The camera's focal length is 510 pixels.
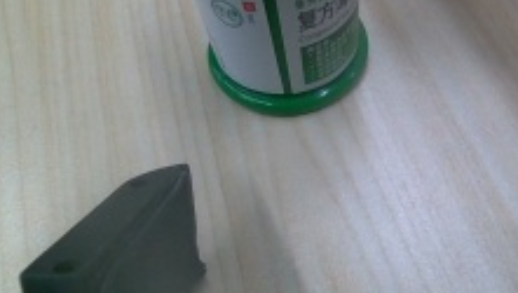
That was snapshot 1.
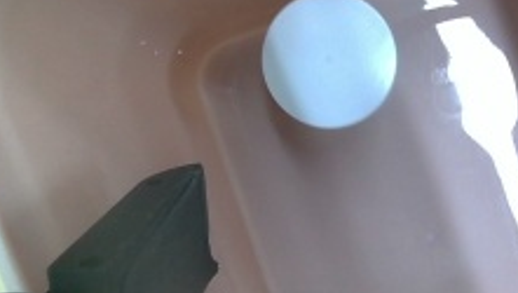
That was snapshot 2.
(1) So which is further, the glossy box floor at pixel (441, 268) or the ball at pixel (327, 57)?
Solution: I think the glossy box floor.
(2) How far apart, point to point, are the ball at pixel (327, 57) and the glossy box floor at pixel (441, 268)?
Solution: Best guess: 0.109 meters.
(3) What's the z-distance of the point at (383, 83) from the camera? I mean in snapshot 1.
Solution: 0.120 meters, roughly.
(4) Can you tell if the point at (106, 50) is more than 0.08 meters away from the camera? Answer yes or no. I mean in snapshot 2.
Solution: yes
